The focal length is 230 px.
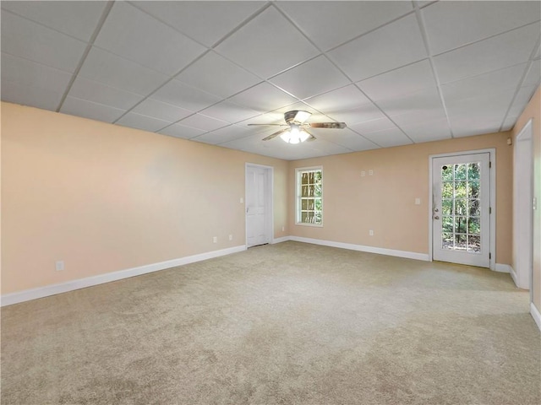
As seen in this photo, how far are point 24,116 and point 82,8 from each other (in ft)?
8.13

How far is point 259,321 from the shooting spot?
8.06 feet

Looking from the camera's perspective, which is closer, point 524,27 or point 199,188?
point 524,27

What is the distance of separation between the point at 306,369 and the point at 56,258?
3542mm

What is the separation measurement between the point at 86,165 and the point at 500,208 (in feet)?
22.2

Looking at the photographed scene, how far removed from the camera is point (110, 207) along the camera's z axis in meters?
3.67

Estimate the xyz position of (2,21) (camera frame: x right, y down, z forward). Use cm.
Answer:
(-177, -119, 154)

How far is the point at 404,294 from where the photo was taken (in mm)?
3148

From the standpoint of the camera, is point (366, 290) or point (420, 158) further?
point (420, 158)

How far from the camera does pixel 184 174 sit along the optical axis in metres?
4.62

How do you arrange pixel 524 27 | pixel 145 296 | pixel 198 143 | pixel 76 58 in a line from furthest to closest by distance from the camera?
pixel 198 143 → pixel 145 296 → pixel 76 58 → pixel 524 27

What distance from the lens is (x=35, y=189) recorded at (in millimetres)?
3049

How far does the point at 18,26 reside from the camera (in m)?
1.59

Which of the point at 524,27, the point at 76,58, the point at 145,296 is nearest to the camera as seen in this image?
the point at 524,27

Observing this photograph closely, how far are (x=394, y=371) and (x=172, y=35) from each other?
294cm

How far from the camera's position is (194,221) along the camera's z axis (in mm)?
4793

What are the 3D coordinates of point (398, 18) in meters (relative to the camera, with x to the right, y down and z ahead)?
(0.82, -1.18, 1.50)

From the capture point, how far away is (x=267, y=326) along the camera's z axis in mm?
2342

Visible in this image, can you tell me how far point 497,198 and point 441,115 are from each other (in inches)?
84.6

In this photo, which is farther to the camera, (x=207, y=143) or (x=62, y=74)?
(x=207, y=143)

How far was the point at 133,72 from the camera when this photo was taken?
217cm

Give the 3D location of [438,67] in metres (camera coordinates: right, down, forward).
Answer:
(1.48, -1.19, 2.06)

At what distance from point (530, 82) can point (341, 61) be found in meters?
1.97
